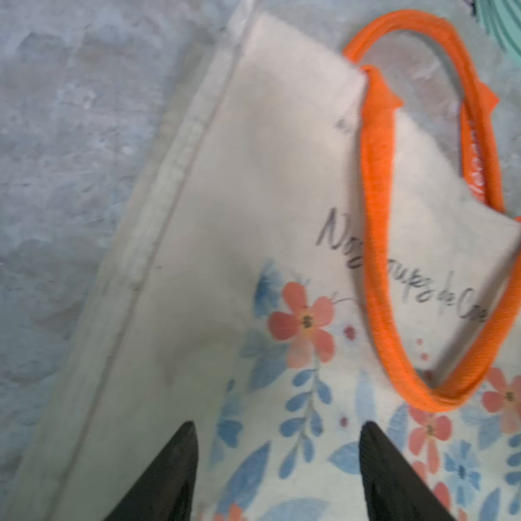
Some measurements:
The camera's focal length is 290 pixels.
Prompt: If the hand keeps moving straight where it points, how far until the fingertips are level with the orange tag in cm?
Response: 20.7 cm.

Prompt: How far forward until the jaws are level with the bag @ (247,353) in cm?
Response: 4.4 cm.

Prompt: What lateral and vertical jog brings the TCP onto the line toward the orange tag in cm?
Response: Right 17.3 cm / up 4.4 cm.

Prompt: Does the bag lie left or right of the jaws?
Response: Left.

